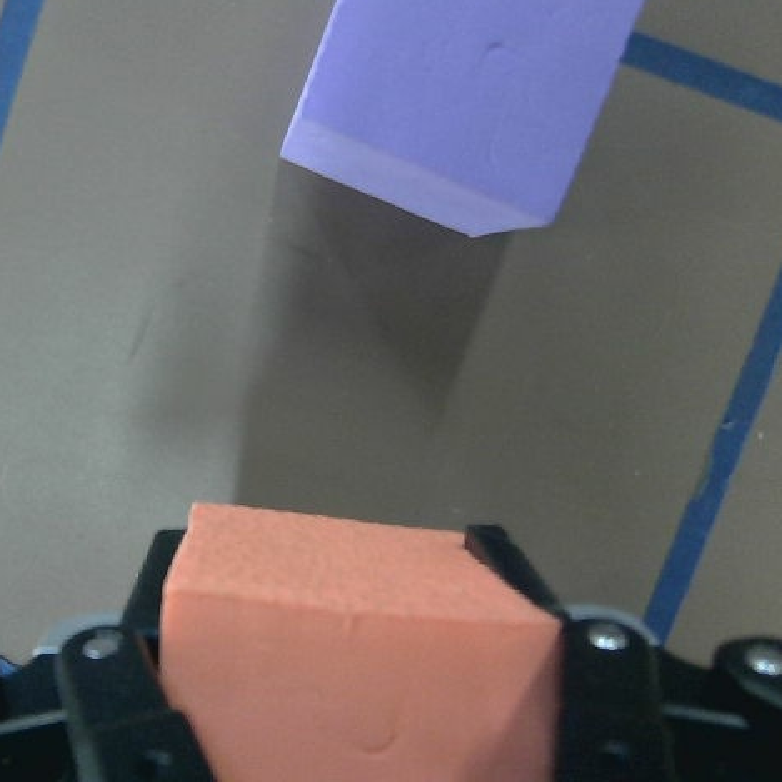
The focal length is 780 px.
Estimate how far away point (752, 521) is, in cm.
24.7
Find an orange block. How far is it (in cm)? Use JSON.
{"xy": [354, 639], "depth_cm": 11.5}
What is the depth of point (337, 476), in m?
0.240
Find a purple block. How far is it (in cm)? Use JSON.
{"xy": [464, 85], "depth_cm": 17.0}
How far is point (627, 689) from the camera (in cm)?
9.8
